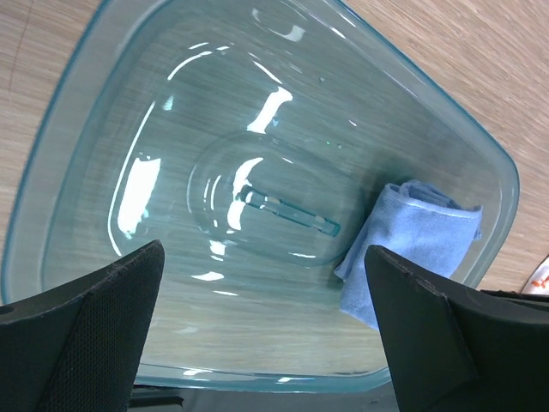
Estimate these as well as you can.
Work out how far the point at (435, 87) is from the camera's viewpoint. Roughly is fine.
Approximately 31cm.
So how far away from us is the point at (438, 132) in this picture? Roughly is fine.
Approximately 33cm.
Tell me if the point at (291, 336) is beyond 20cm from the camera. Reply YES or NO.
YES
Give me the range from the camera to the point at (379, 390). Roughly is fine.
I'd estimate 48cm.
